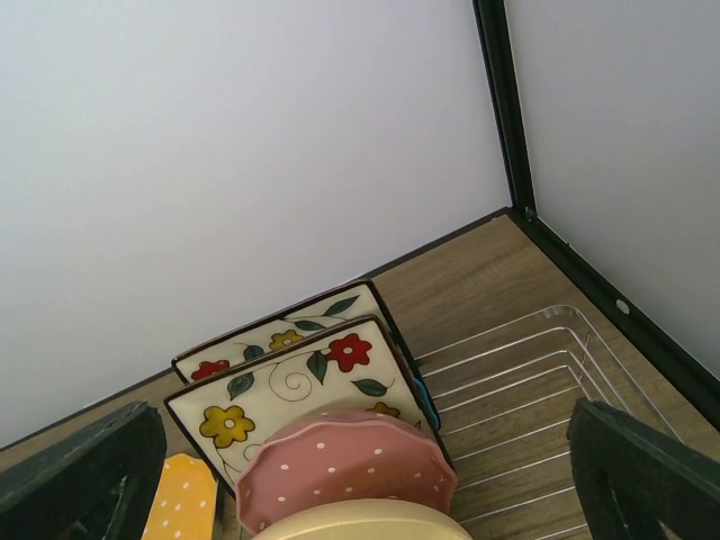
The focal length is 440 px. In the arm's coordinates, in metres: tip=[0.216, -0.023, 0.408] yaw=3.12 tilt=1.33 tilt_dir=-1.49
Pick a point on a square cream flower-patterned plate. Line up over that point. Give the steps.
Square cream flower-patterned plate: pixel (345, 368)
Spot straight below the gripper: below the image
Error right in the image ≈ -0.099 m
Error up in the image ≈ 0.189 m
Image right, in the arm's axes = (cos(yaw), sin(yaw)) = (cos(3.12), sin(3.12)) = (-1.000, 0.022)
Image up, in the arm's axes = (-sin(yaw), cos(yaw)) = (-0.022, -1.000)
Move = error right * image right + error up * image up = -0.099 * (-1.000, 0.022) + 0.189 * (-0.022, -1.000) = (0.095, -0.191) m
Target = tip + move = (0.216, -0.023) + (0.095, -0.191) = (0.311, -0.214) m
Length of the move = sqrt(0.095^2 + (-0.191)^2) = 0.213 m
Lined up to begin with (within 0.02 m)? 0.213 >= 0.02, so no
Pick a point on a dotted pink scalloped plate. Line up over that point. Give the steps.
Dotted pink scalloped plate: pixel (351, 455)
Spot straight below the gripper: below the image
Error right in the image ≈ -0.113 m
Error up in the image ≈ 0.136 m
Image right, in the arm's axes = (cos(yaw), sin(yaw)) = (cos(3.12), sin(3.12)) = (-1.000, 0.022)
Image up, in the arm's axes = (-sin(yaw), cos(yaw)) = (-0.022, -1.000)
Move = error right * image right + error up * image up = -0.113 * (-1.000, 0.022) + 0.136 * (-0.022, -1.000) = (0.110, -0.138) m
Target = tip + move = (0.216, -0.023) + (0.110, -0.138) = (0.326, -0.161) m
Length of the move = sqrt(0.110^2 + (-0.138)^2) = 0.176 m
Lined up to begin with (within 0.02 m)? 0.176 >= 0.02, so no
